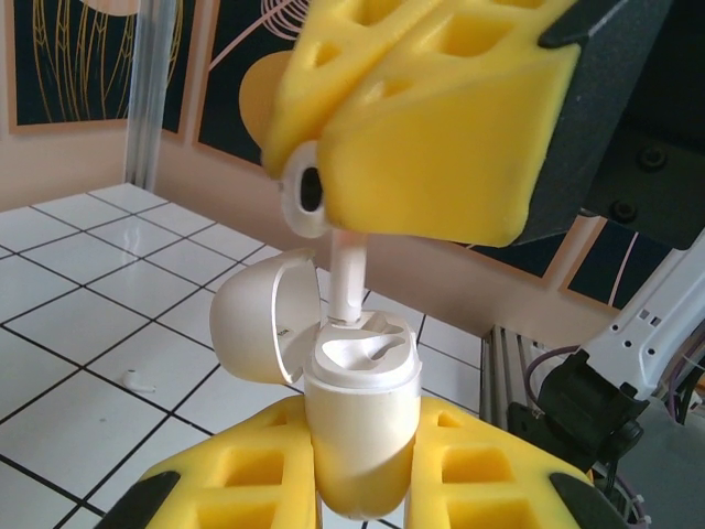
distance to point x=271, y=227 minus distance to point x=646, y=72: 73 centimetres
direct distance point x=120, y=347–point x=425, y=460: 46 centimetres
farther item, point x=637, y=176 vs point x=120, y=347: point x=120, y=347
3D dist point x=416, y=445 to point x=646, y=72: 10 centimetres
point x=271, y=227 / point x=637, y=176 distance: 75 centimetres
